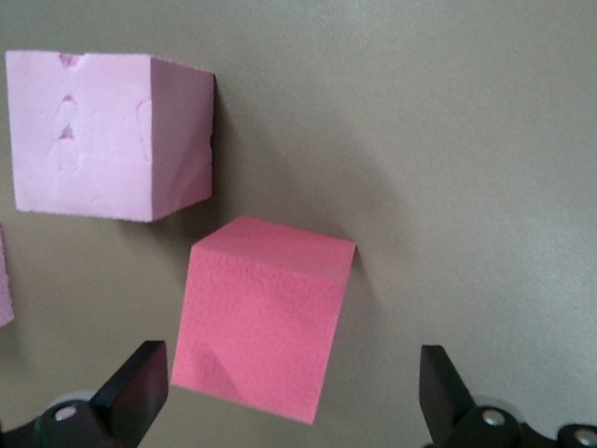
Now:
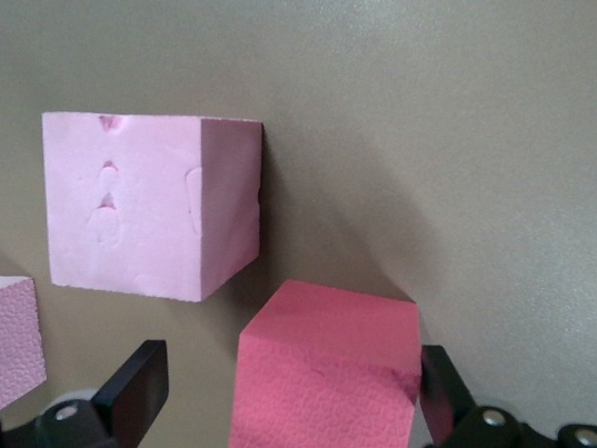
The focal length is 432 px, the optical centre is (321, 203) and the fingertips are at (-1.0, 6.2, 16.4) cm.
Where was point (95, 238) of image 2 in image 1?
[56, 167]
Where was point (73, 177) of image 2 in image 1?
[36, 110]
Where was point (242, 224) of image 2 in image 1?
[194, 162]
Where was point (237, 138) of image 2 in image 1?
[188, 82]
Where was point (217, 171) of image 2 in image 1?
[167, 107]
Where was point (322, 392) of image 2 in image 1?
[260, 299]
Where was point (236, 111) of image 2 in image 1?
[189, 62]
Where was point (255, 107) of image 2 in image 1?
[207, 59]
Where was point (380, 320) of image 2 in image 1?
[318, 249]
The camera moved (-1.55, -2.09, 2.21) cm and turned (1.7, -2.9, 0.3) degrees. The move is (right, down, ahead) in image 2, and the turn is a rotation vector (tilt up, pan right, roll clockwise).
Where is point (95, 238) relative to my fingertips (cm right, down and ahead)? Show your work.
Match in image 1: (56, 167)
Lens distortion: small
Without the rotation = (56, 167) rotated by (-1.7, 2.9, -0.3) degrees = (86, 182)
Parallax in y = 182 - 238 = -56 px
Pixels from centre = 182 - 203 = -21 px
Depth = (focal length · move down - pixels from centre · move ahead) / parallax = (432 · (-2.09) - (-21) · 2.21) / (-56) = (-902.88 - (-46.41)) / (-56) = -856.47 / (-56) = 15.3 cm
Right of the camera = (x - centre x) · depth / focal length = (95 - 321) · 15.3 / 432 = -8.0 cm
Down from the camera = (y - centre y) · depth / focal length = (238 - 203) · 15.3 / 432 = 1.2 cm
From the fingertips = (right, down, depth) - fingertips = (-8.0, 1.2, 15.3) - (-1.0, 6.2, 16.4) = (-7.0, -5.0, -1.1) cm
Between the fingers? no
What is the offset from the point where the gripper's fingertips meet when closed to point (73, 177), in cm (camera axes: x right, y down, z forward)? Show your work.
Match in image 1: (36, 110)
Lens distortion: small
Without the rotation = (36, 110) rotated by (-1.7, 2.9, -0.3) degrees = (67, 127)
Parallax in y = 127 - 177 = -50 px
Pixels from centre = 127 - 203 = -76 px
Depth = (focal length · move down - pixels from centre · move ahead) / parallax = (432 · (-2.09) - (-76) · 2.21) / (-50) = (-902.88 - (-167.96)) / (-50) = -734.92 / (-50) = 14.7 cm
Right of the camera = (x - centre x) · depth / focal length = (73 - 321) · 14.7 / 432 = -8.4 cm
Down from the camera = (y - centre y) · depth / focal length = (177 - 203) · 14.7 / 432 = -0.9 cm
From the fingertips = (right, down, depth) - fingertips = (-8.4, -0.9, 14.7) - (-1.0, 6.2, 16.4) = (-7.4, -7.1, -1.7) cm
Between the fingers? no
